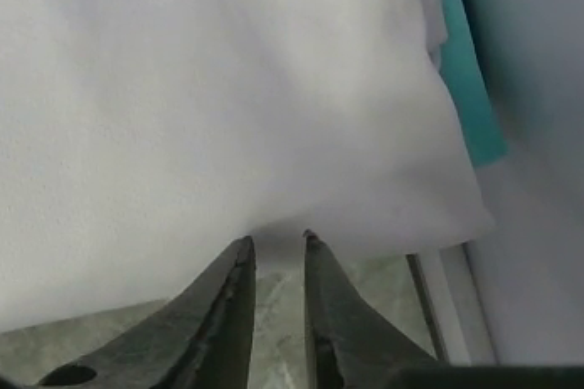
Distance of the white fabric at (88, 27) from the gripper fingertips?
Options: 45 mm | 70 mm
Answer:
70 mm
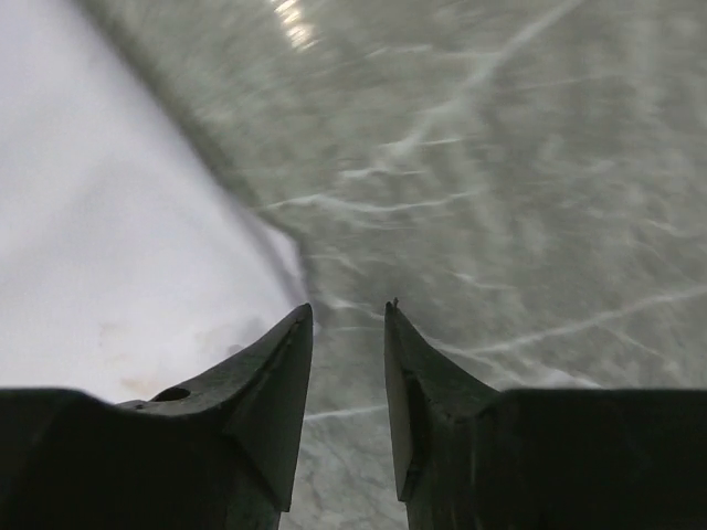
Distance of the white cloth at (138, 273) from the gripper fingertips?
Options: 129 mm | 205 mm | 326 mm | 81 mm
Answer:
81 mm
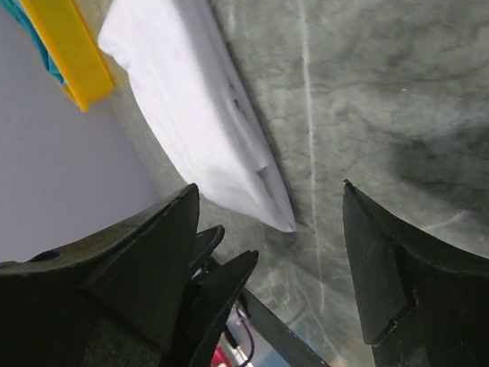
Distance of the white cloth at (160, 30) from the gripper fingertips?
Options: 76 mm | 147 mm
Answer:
147 mm
